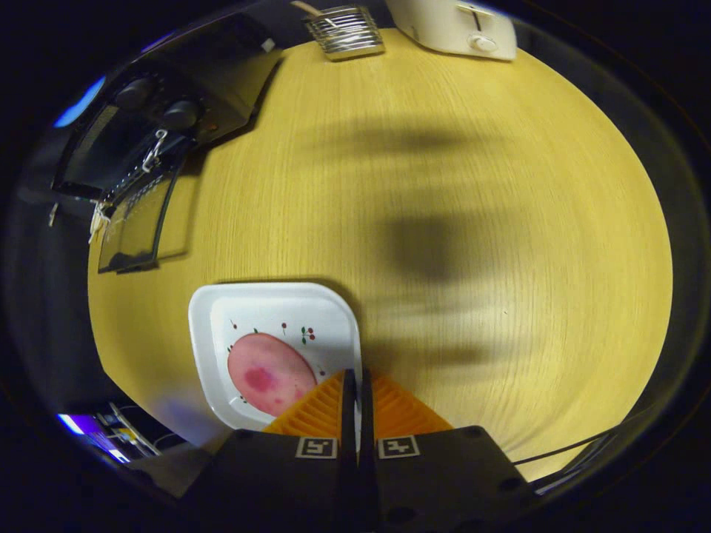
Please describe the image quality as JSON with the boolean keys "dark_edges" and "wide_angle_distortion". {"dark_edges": true, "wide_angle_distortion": true}
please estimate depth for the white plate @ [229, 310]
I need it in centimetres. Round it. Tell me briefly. About 18 centimetres from the camera.
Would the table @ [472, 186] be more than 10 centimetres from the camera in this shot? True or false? true
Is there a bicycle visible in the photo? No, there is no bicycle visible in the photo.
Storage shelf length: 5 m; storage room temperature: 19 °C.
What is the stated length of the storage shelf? The stated length of the storage shelf is 5 m.
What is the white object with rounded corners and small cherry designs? It is a shallow dish or tray.
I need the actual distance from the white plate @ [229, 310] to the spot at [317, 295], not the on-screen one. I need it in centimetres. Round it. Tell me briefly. Close to 9 centimetres.
